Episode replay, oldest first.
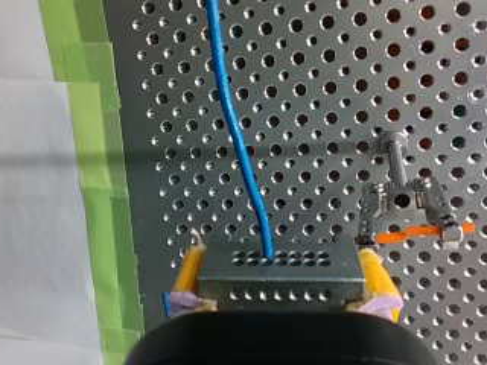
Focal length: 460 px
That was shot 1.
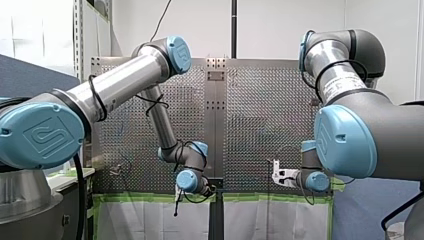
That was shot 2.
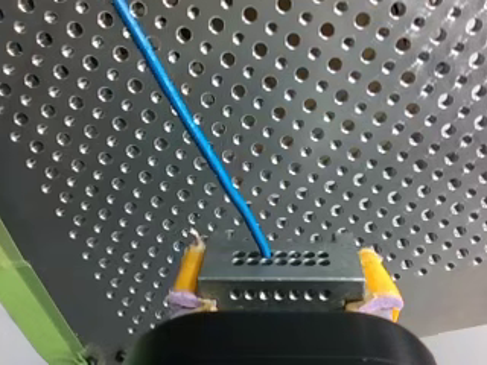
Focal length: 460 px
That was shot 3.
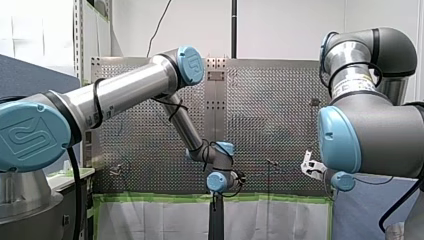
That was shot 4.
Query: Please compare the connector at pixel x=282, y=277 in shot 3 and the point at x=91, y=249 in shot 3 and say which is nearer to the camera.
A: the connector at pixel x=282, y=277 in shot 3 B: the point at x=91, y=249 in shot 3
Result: A
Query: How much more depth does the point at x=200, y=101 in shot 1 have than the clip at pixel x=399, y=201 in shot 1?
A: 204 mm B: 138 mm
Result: B
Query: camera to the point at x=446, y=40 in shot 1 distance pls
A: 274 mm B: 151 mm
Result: A
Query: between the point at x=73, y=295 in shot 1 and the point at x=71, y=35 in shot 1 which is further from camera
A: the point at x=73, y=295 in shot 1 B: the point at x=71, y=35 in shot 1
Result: A
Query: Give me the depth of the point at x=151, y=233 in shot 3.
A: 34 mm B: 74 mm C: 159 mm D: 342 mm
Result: D
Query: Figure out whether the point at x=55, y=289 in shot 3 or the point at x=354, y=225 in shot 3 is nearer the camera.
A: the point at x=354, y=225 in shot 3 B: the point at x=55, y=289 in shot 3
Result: A
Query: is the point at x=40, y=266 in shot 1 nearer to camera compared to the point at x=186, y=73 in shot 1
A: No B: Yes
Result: A
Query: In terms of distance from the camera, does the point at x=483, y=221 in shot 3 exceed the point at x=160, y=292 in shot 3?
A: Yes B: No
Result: B
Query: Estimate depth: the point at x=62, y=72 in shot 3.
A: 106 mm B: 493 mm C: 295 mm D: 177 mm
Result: C
